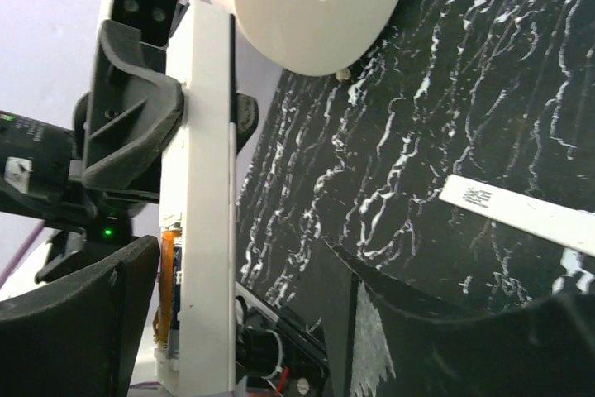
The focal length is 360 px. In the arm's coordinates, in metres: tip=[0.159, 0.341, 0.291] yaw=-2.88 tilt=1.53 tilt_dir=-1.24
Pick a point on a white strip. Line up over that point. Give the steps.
White strip: at (564, 225)
Where the gripper would land: (233, 244)
Error right in the image ~ 0.049 m
Error up in the image ~ 0.073 m
Image right, in the arm's axes = (cos(yaw), sin(yaw)) = (cos(-2.88), sin(-2.88)) = (-0.966, -0.259)
Image up, in the arm's axes = (-sin(yaw), cos(yaw)) = (0.259, -0.966)
Move = error right * image right + error up * image up = 0.049 * (-0.966, -0.259) + 0.073 * (0.259, -0.966) = (-0.028, -0.083) m
Goal = tip + move = (0.159, 0.341) + (-0.028, -0.083) = (0.131, 0.258) m
Distance to move = sqrt((-0.028)**2 + (-0.083)**2) = 0.088 m
Lined up before the move (within 0.02 m)? 0.088 >= 0.02, so no
